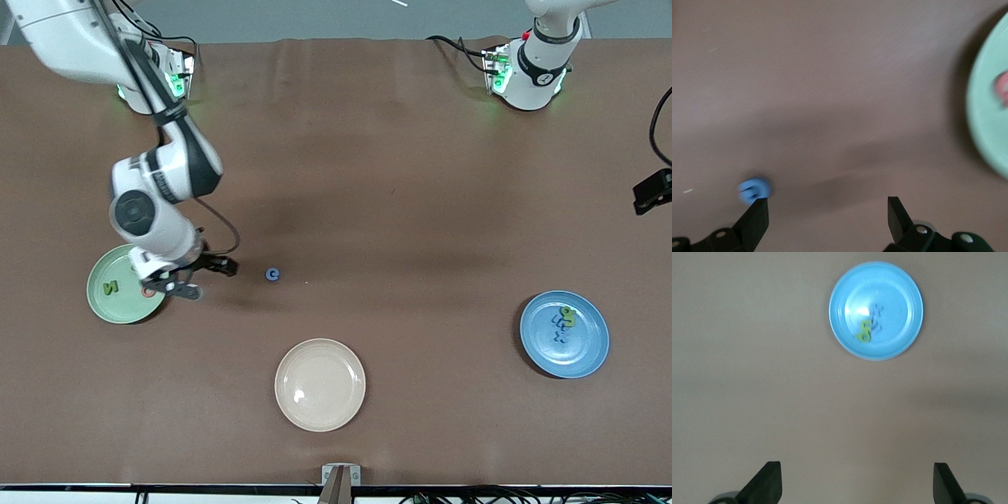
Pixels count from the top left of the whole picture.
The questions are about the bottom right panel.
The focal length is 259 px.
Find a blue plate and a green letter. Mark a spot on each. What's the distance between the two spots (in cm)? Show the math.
Blue plate: at (904, 290), depth ≈ 54.6 cm
Green letter: at (865, 332), depth ≈ 57.1 cm
Difference across the image ≈ 11.9 cm
Depth difference = 57.1 − 54.6 = 2.5 cm
Distance = √(difference across the image² + depth difference²) = √(11.9² + 2.5²) = 12.2 cm
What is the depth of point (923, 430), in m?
0.615
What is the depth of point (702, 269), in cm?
57.1
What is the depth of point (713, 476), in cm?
67.2
